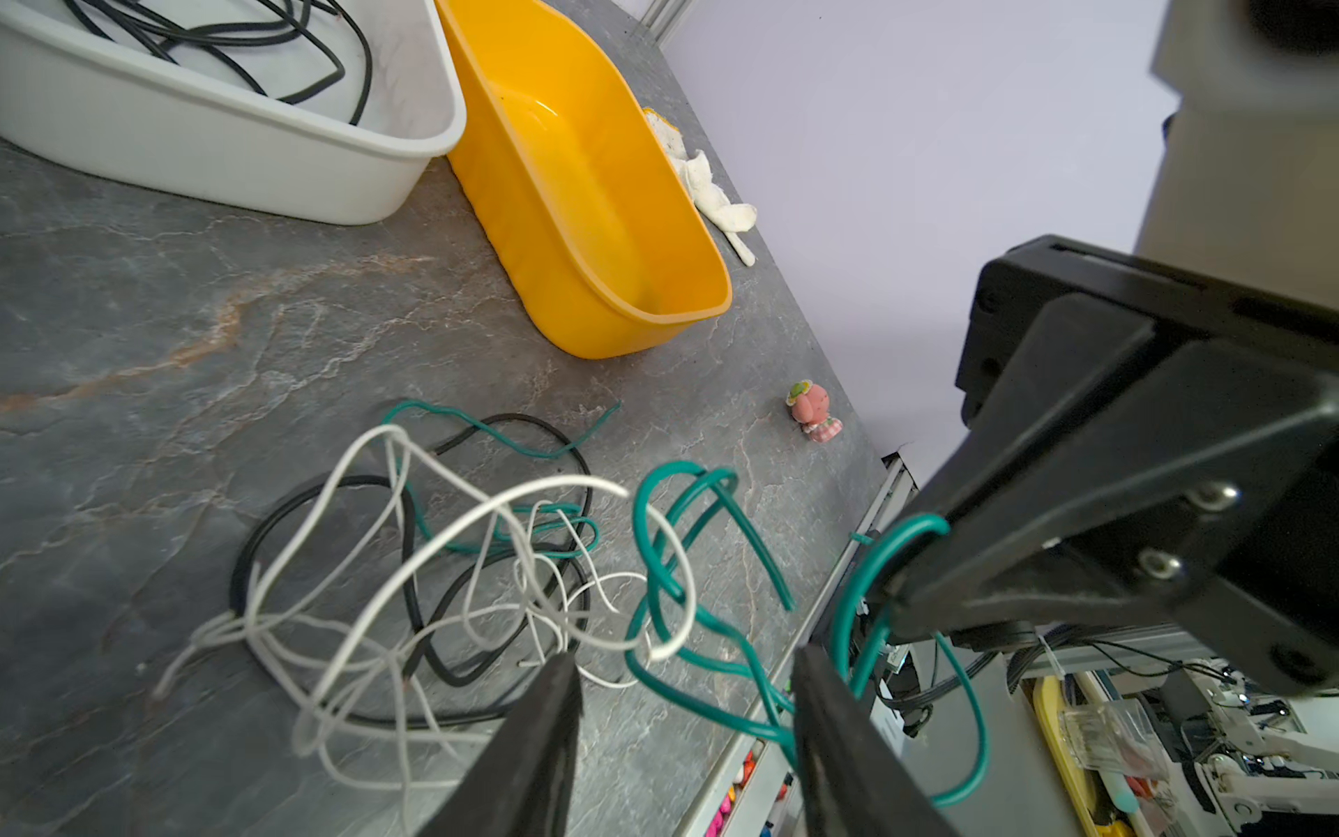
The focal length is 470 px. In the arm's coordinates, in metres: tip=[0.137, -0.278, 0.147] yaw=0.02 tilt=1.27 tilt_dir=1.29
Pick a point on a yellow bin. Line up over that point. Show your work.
Yellow bin: pixel (583, 207)
Going straight down, the gripper lands at: (417, 747)
Error right in the picture: about 0.011 m
Error up in the picture: about 0.340 m
Picture right, in the arm's axes = (cos(yaw), sin(yaw)) = (cos(0.02), sin(0.02)) = (1.000, 0.020)
Picture up, in the arm's axes = (-sin(yaw), cos(yaw)) = (-0.020, 1.000)
Move = error right * picture right + error up * picture up = 0.011 * (1.000, 0.020) + 0.340 * (-0.020, 1.000) = (0.004, 0.340) m
Goal = tip + move = (0.137, -0.278) + (0.004, 0.340) = (0.141, 0.062) m
Distance to move = sqrt(0.004^2 + 0.340^2) = 0.340 m
Lined up before moving (within 0.02 m)? 0.340 >= 0.02, so no
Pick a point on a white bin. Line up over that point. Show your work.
White bin: pixel (132, 117)
Going straight down, the gripper lands at: (417, 747)
Error right in the picture: about -0.155 m
Error up in the picture: about 0.145 m
Picture right, in the arm's axes = (cos(yaw), sin(yaw)) = (cos(0.02), sin(0.02)) = (1.000, 0.020)
Picture up, in the arm's axes = (-sin(yaw), cos(yaw)) = (-0.020, 1.000)
Move = error right * picture right + error up * picture up = -0.155 * (1.000, 0.020) + 0.145 * (-0.020, 1.000) = (-0.158, 0.142) m
Goal = tip + move = (0.137, -0.278) + (-0.158, 0.142) = (-0.021, -0.136) m
Distance to move = sqrt((-0.158)^2 + 0.142^2) = 0.212 m
Lined up before moving (within 0.02 m)? 0.212 >= 0.02, so no
